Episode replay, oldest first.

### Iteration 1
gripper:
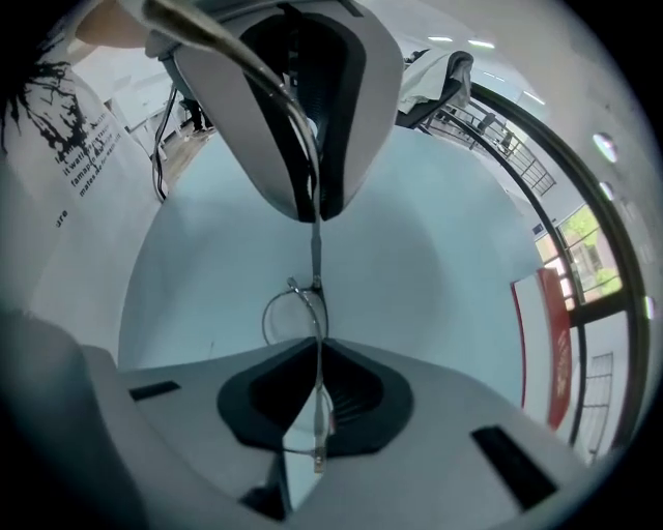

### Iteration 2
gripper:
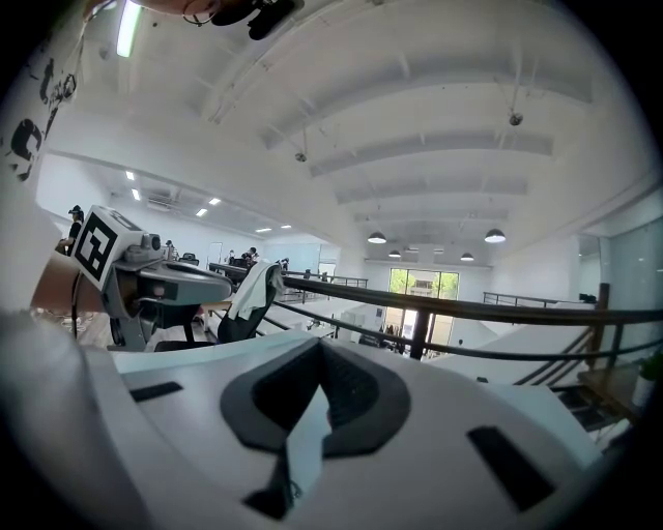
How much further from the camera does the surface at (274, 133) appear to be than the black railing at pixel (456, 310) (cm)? 196.3 cm
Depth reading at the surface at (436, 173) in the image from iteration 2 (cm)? 312.5 cm
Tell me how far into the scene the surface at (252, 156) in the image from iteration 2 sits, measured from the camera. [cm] 272.9 cm
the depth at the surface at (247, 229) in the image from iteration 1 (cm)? 17.1 cm
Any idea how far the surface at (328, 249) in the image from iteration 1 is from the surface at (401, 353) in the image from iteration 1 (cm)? 12.2 cm
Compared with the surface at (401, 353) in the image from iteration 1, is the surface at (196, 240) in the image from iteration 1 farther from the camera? yes
